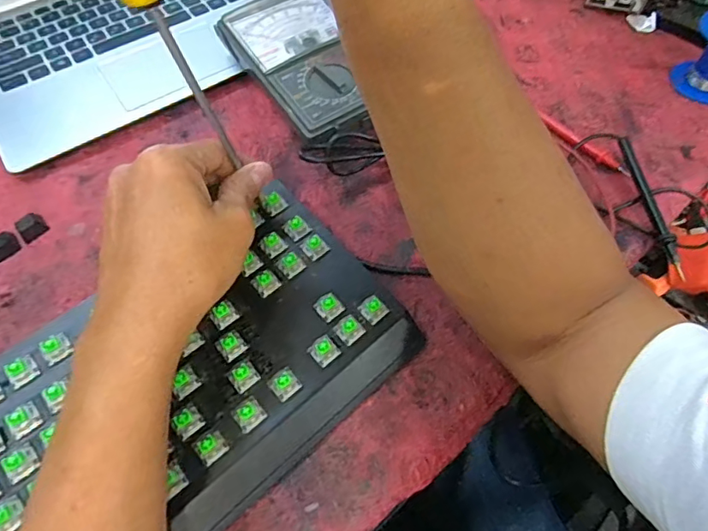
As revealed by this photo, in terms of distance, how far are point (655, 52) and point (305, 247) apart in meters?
0.391

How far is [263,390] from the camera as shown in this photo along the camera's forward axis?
30.0 centimetres

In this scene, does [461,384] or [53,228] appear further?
[53,228]

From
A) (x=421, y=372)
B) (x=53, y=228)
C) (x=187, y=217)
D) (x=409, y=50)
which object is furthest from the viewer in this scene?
(x=53, y=228)

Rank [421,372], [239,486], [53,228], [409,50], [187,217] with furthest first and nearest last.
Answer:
[53,228], [421,372], [239,486], [187,217], [409,50]

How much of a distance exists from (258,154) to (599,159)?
0.270 m

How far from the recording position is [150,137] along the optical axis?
430mm

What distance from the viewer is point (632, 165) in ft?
1.212

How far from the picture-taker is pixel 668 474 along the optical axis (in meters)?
0.205

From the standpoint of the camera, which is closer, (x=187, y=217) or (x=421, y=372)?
(x=187, y=217)

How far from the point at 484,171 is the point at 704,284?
0.346m

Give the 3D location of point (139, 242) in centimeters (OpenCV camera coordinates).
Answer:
(-10.0, -1.2, 25.2)

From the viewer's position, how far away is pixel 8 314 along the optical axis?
355 mm

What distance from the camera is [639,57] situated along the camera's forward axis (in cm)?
45.7

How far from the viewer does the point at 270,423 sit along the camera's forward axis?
293 mm

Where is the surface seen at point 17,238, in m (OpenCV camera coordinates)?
(-0.234, -0.021, 0.380)

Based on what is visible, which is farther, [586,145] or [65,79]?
[65,79]

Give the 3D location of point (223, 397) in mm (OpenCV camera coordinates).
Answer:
(-71, 71, 300)

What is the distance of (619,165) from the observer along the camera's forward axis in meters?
0.375

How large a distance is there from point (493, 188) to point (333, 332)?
14.6cm

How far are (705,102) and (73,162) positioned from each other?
529 mm

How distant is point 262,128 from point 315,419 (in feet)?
0.803

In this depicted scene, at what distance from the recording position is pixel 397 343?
31.8 centimetres
